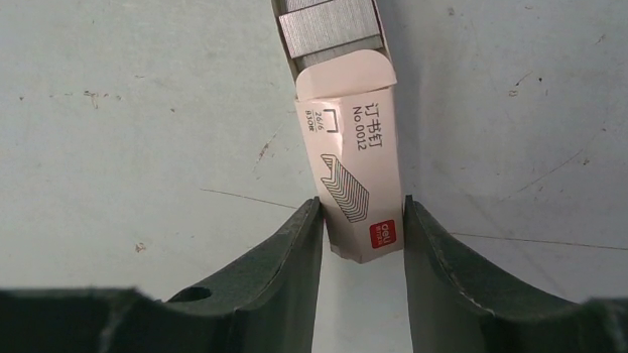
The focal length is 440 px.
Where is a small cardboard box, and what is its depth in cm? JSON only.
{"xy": [346, 107], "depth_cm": 12.1}
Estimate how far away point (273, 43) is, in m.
0.138
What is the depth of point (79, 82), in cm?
14.2
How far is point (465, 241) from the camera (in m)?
0.163
